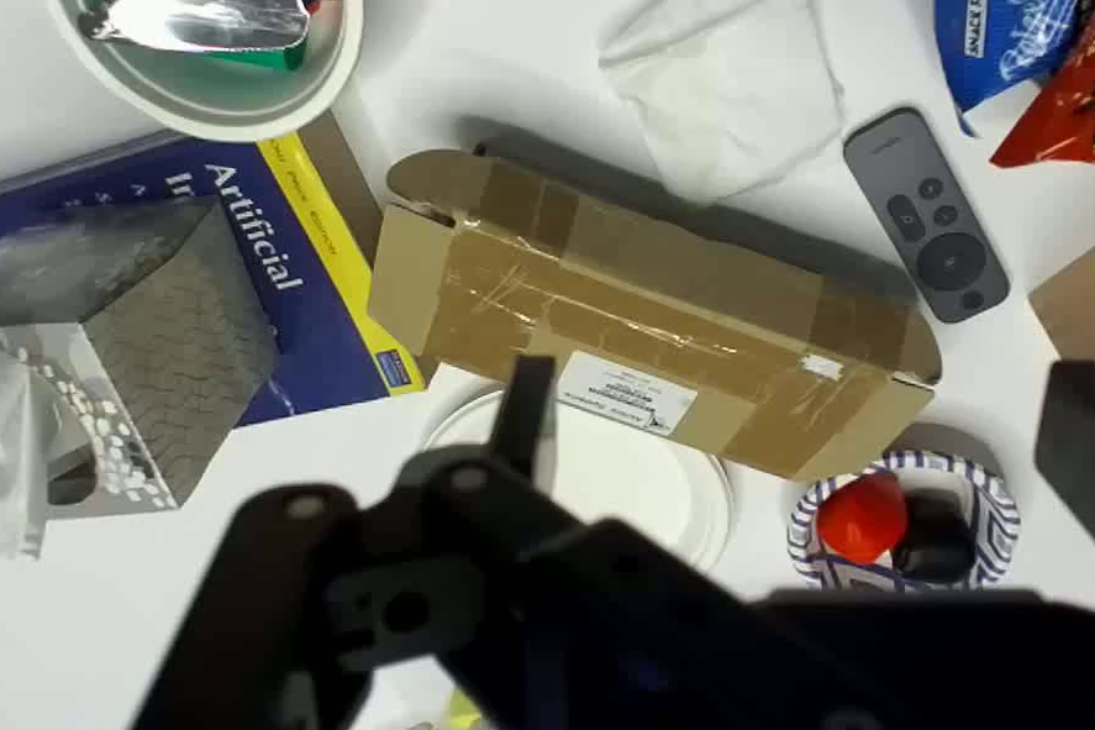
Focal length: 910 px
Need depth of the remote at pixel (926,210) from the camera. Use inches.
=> 20.0 in
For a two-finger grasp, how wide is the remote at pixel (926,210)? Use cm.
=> 4.6 cm
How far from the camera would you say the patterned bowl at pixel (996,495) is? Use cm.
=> 58.0 cm
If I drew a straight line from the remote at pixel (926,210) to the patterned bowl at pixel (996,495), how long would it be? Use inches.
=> 8.0 in
